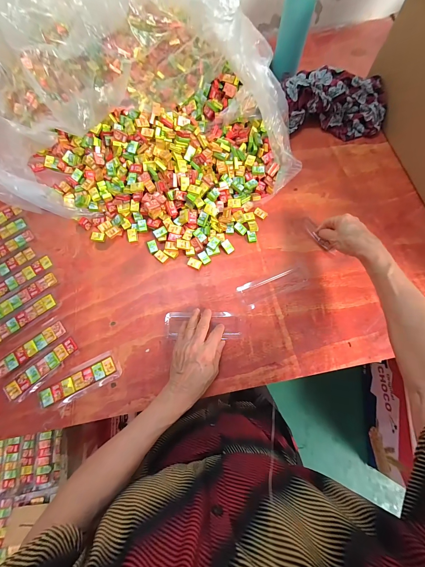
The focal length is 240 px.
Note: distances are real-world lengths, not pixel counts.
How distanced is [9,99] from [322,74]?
0.699 meters

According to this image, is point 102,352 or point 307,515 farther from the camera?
point 102,352

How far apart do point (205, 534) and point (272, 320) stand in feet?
0.937

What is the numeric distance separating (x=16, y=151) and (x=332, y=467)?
1365 millimetres

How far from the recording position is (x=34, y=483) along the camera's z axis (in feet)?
1.750

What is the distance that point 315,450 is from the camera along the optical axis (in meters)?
0.934

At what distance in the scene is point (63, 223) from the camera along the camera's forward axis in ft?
1.590

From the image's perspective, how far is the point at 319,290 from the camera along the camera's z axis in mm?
438

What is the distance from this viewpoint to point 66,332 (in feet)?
1.351

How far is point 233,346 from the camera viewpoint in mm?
408

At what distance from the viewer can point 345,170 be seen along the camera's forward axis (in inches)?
20.96

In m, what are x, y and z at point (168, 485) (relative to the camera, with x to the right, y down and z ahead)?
(-0.051, 0.237, 0.277)

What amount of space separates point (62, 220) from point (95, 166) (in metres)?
0.134

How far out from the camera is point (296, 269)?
1.471 feet

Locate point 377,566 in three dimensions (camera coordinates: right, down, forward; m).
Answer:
(0.120, 0.205, 0.172)

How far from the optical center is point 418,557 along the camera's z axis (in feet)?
0.583

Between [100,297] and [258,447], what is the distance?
1.216ft

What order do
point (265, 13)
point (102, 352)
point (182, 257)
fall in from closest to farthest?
point (102, 352) < point (182, 257) < point (265, 13)

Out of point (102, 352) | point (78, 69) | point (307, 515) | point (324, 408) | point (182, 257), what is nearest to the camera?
point (307, 515)

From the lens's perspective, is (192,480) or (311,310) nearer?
(192,480)

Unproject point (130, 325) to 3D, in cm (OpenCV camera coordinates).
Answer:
(-14.5, 7.4, 42.0)

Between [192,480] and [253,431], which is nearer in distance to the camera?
[192,480]

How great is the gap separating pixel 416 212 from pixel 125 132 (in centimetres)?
62.2
